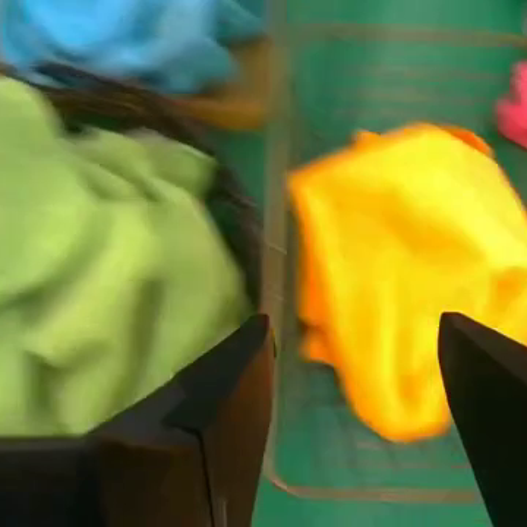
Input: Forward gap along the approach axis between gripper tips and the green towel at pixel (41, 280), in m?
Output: 0.122 m
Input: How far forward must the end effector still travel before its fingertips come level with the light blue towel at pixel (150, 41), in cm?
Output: 25.5 cm
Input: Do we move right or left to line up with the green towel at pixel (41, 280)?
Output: Left
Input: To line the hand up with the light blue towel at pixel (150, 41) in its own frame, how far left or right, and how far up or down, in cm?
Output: 11.8 cm left, 8.3 cm up
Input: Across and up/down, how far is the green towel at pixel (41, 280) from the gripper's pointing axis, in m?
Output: 0.144 m left, 0.036 m down
